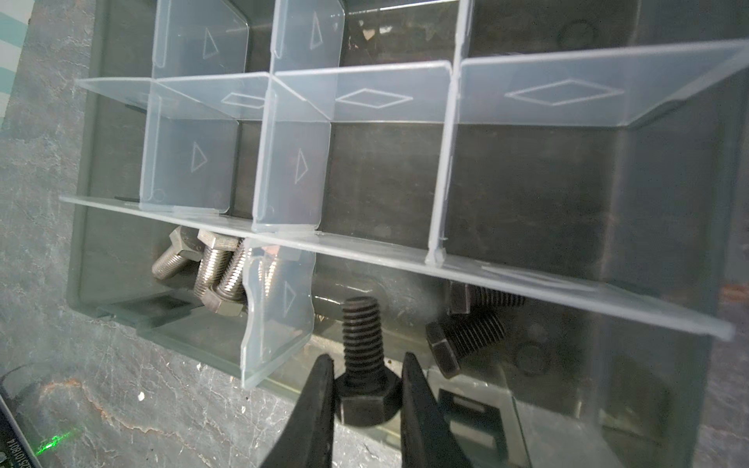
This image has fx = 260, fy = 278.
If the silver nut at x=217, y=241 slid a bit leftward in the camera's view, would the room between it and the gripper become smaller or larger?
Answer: Larger.
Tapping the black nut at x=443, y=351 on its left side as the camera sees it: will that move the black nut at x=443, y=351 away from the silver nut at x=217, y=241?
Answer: Yes.
